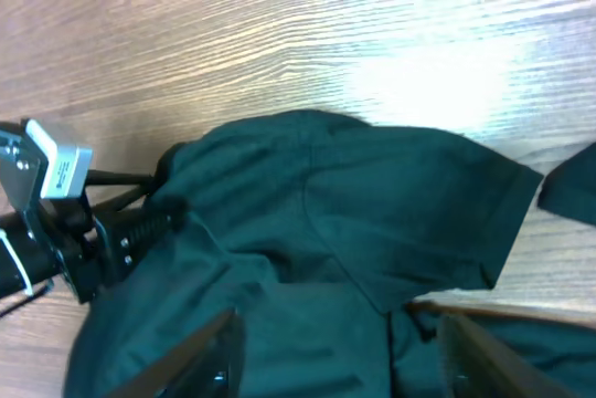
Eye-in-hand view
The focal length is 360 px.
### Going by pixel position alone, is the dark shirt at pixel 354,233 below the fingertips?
no

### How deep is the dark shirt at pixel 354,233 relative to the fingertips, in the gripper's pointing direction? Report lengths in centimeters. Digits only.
19.1

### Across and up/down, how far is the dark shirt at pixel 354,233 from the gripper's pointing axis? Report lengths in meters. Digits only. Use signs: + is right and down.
(0.011, 0.082)

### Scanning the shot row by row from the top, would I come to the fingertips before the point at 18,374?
yes

